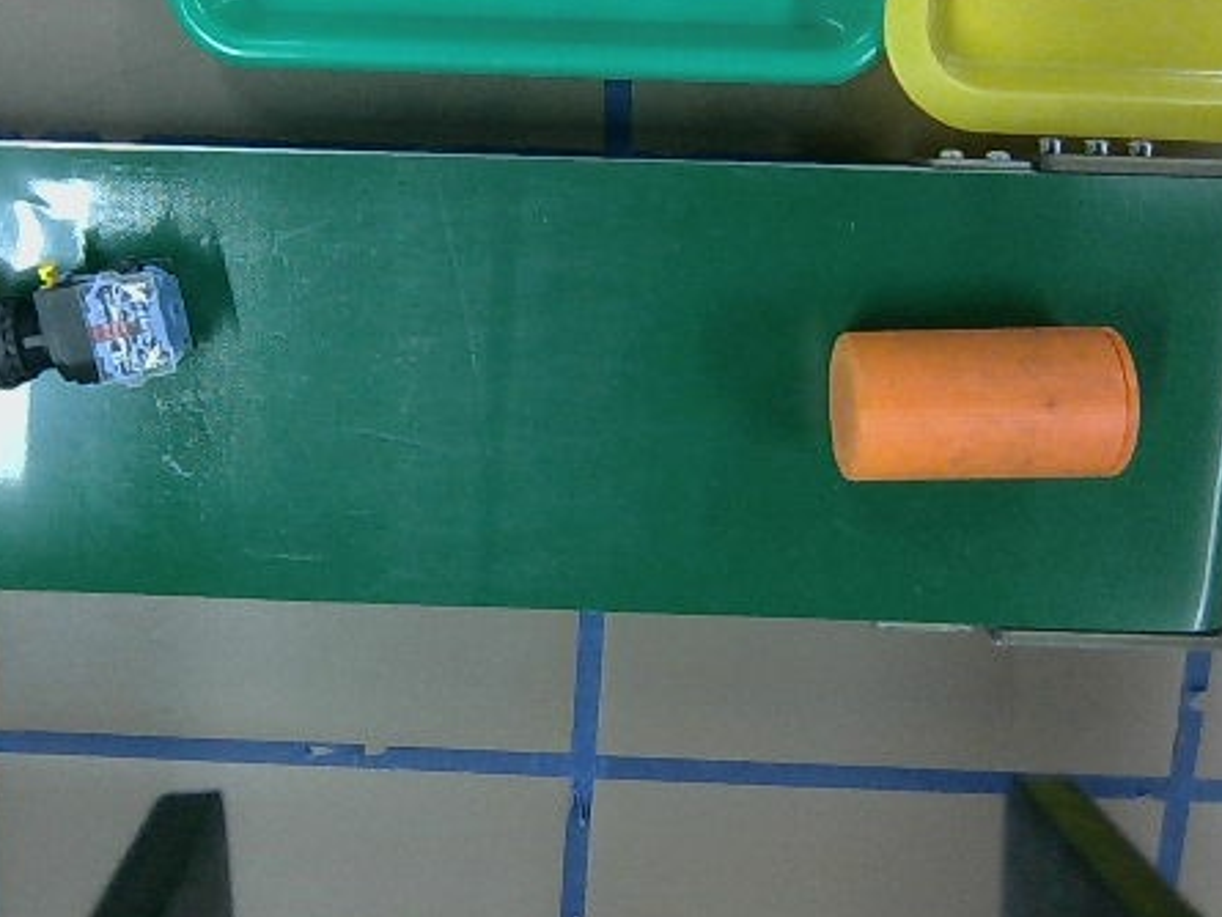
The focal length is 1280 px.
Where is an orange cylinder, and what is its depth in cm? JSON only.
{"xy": [1017, 402], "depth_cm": 38.4}
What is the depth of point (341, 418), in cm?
41.8
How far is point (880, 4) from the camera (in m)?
0.436
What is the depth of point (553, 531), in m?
0.422
